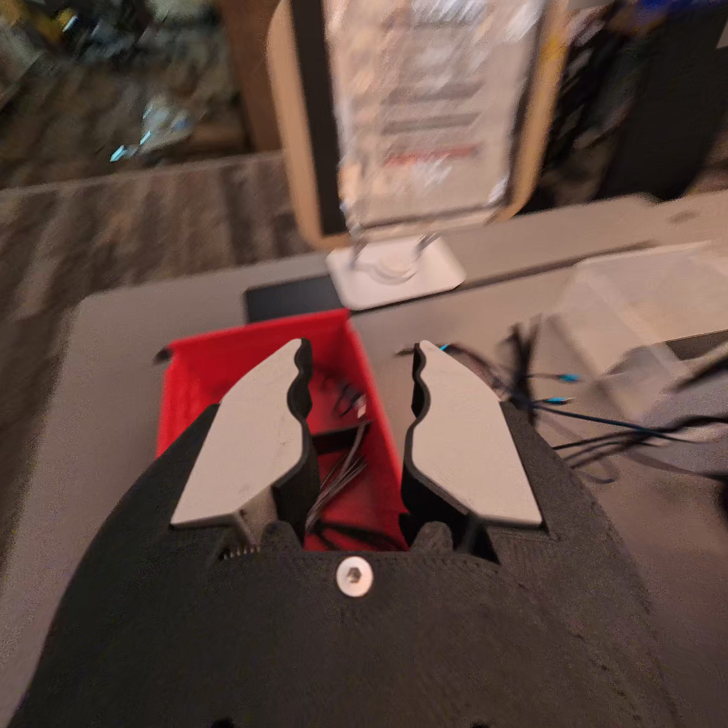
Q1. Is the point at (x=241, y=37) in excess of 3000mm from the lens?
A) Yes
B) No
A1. B) No

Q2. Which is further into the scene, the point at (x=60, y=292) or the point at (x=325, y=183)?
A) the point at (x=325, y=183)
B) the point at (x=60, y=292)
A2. B) the point at (x=60, y=292)

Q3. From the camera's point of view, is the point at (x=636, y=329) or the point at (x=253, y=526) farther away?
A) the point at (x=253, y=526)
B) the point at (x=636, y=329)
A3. B) the point at (x=636, y=329)

